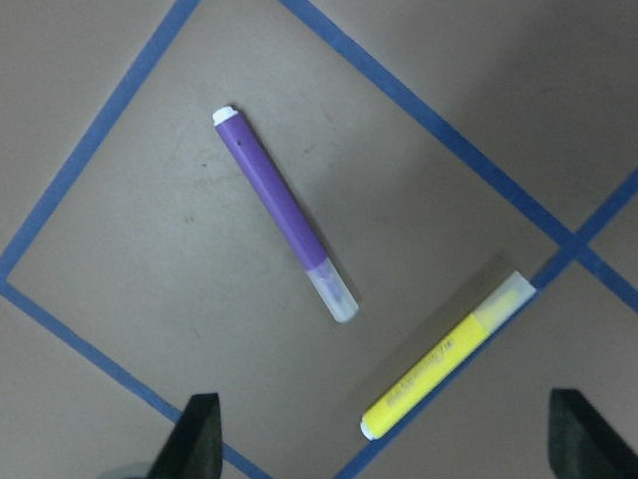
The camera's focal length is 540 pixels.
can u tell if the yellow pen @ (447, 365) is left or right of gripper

right

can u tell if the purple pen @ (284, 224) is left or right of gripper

left

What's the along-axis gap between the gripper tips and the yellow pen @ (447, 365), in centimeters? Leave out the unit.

14.8

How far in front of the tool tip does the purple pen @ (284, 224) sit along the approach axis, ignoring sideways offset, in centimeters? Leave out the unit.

13.8

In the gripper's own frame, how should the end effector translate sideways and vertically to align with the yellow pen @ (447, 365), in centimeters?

4.9 to the right, 5.0 down

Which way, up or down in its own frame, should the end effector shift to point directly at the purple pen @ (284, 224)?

up

